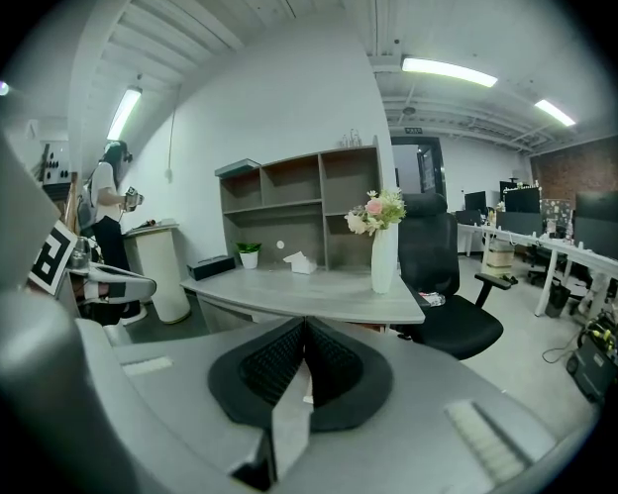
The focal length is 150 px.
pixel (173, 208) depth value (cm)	117.3
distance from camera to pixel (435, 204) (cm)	81.8
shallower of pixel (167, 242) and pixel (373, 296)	pixel (373, 296)
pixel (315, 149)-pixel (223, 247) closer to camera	pixel (315, 149)
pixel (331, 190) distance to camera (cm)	72.8
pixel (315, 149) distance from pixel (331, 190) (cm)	23.4
